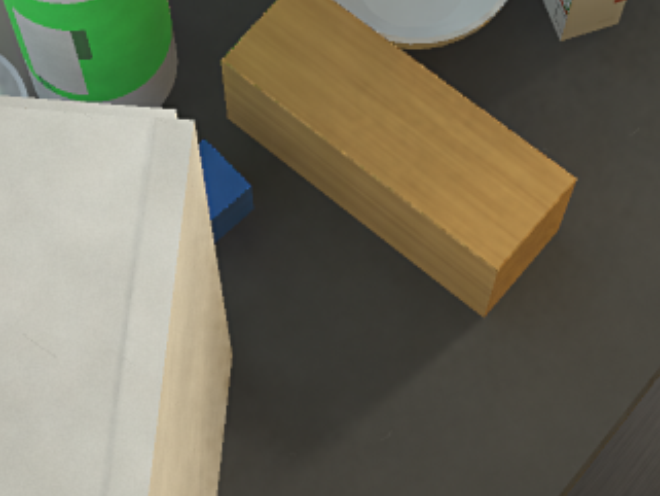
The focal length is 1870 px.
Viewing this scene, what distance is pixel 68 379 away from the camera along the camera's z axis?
59.4cm

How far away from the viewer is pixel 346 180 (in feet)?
2.919

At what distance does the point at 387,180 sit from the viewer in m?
0.857

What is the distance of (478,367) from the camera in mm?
906

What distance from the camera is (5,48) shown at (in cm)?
95.7

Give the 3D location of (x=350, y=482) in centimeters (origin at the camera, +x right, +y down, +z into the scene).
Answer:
(0.9, 11.0, 88.8)

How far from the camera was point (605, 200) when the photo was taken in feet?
3.061

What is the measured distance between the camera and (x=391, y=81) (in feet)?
2.863

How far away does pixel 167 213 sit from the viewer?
612 mm

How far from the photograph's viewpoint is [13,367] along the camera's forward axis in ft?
1.954
